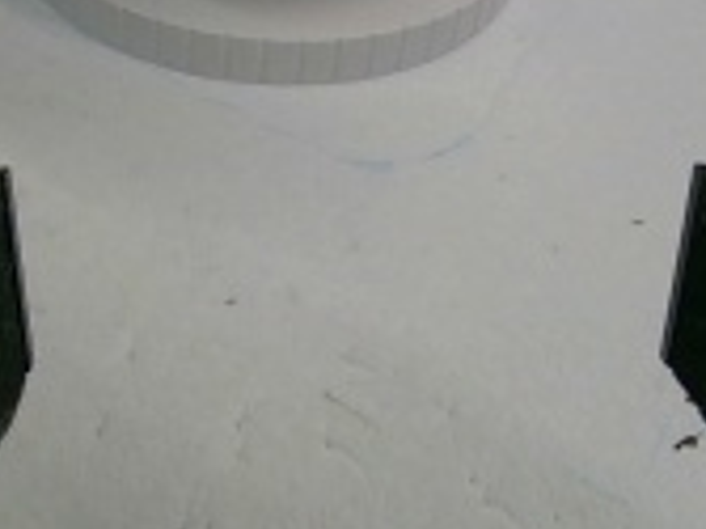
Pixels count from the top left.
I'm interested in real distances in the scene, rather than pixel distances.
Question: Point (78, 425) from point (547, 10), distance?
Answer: That's roughly 7.8 inches.

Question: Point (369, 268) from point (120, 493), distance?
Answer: That's roughly 3.1 inches.

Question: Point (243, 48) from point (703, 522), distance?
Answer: That's roughly 6.3 inches.

